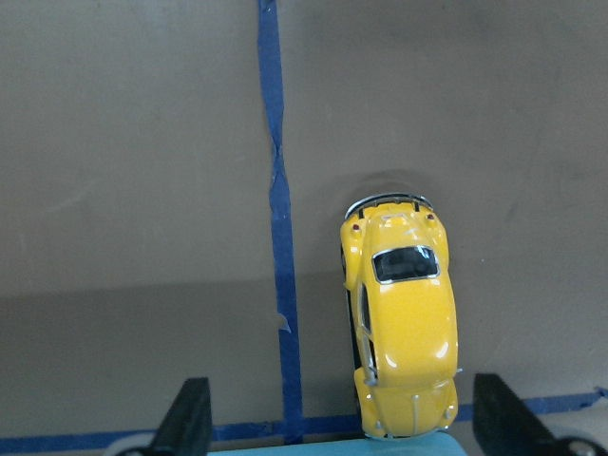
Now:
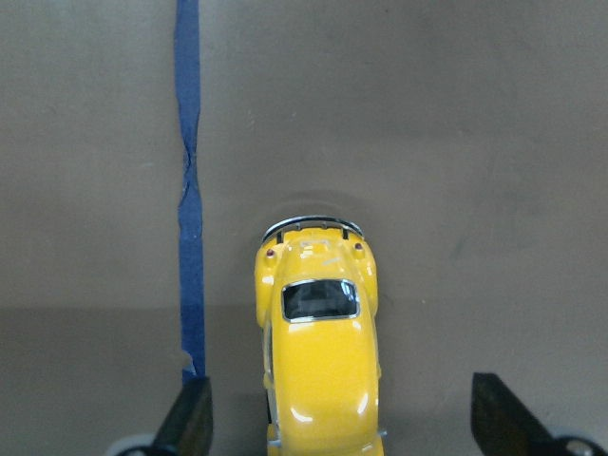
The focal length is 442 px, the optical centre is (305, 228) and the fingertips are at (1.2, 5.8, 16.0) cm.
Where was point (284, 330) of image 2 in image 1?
[377, 290]
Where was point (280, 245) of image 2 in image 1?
[362, 220]
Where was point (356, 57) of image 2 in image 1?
[417, 51]
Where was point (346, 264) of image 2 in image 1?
[422, 233]
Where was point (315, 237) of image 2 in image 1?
[393, 212]
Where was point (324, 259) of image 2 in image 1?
[404, 230]
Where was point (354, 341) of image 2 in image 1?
[436, 296]
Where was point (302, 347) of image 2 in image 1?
[393, 303]
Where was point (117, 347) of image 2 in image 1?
[223, 314]
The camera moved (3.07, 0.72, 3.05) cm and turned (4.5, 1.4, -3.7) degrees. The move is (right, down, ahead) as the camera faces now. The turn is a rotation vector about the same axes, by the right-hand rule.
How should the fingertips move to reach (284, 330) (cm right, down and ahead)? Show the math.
Same point in image 1: (377, 290)
Lens distortion: small
With the camera's turn undone = (377, 290) rotated by (-4.5, -1.4, 3.7) degrees = (362, 330)
Shift in x = 362 - 284 = 78 px
Pixels from centre = 362 - 305 = 57 px
Depth = (focal length · move right - pixels from centre · move ahead) / shift = (442 · 3.07 - 57 · 3.05) / 78 = (1356.94 - 173.85) / 78 = 1183.09 / 78 = 15.2 cm
Right of the camera = (x - centre x) · depth / focal length = (284 - 305) · 15.2 / 442 = -0.7 cm
Down from the camera = (y - centre y) · depth / focal length = (330 - 228) · 15.2 / 442 = 3.5 cm
Offset = (right, down, depth) - fingertips = (-0.7, 3.5, 15.2) - (1.2, 5.8, 16.0) = (-1.9, -2.3, -0.8) cm
Is that point where the fingertips would close? no
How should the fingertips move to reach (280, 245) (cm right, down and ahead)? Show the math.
Same point in image 1: (362, 220)
Lens distortion: small
With the camera's turn undone = (362, 220) rotated by (-4.5, -1.4, 3.7) degrees = (350, 258)
Shift in x = 350 - 280 = 70 px
Pixels from centre = 350 - 305 = 45 px
Depth = (focal length · move right - pixels from centre · move ahead) / shift = (442 · 3.07 - 45 · 3.05) / 70 = (1356.94 - 137.25) / 70 = 1219.69 / 70 = 17.4 cm
Right of the camera = (x - centre x) · depth / focal length = (280 - 305) · 17.4 / 442 = -1.0 cm
Down from the camera = (y - centre y) · depth / focal length = (245 - 228) · 17.4 / 442 = 0.7 cm
Offset = (right, down, depth) - fingertips = (-1.0, 0.7, 17.4) - (1.2, 5.8, 16.0) = (-2.2, -5.1, 1.4) cm
Is that point where the fingertips would close? no
